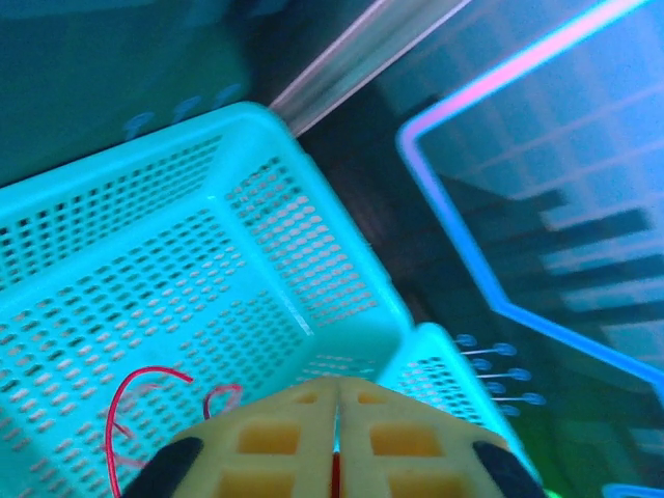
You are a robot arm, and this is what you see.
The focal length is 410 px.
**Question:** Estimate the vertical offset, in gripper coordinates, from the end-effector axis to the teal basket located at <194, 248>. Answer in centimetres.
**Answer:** Down: 10.0 cm.

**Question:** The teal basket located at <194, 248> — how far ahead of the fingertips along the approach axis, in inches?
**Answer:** ~10.6 in.

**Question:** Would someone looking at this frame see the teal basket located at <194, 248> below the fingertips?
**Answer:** No.

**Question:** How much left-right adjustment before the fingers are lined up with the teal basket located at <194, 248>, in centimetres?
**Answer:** Left: 13.5 cm.

